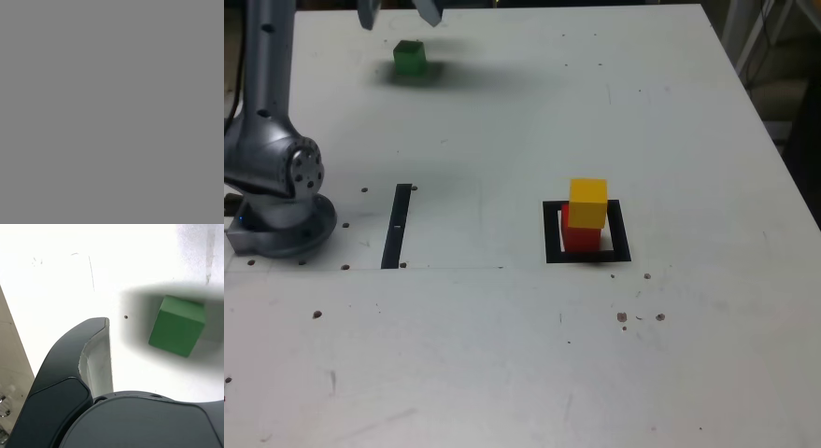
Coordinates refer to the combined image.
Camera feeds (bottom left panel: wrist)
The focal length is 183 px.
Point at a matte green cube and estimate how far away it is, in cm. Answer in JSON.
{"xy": [176, 325], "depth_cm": 16.1}
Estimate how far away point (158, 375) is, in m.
0.249
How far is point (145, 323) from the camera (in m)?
0.216
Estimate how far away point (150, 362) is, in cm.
24.4
